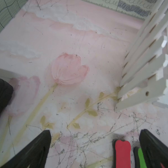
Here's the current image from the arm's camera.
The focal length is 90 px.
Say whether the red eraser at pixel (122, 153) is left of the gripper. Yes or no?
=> No
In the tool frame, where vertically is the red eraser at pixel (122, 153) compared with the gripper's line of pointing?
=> Down by 5.4 in
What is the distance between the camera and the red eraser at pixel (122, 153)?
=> 8.2 in
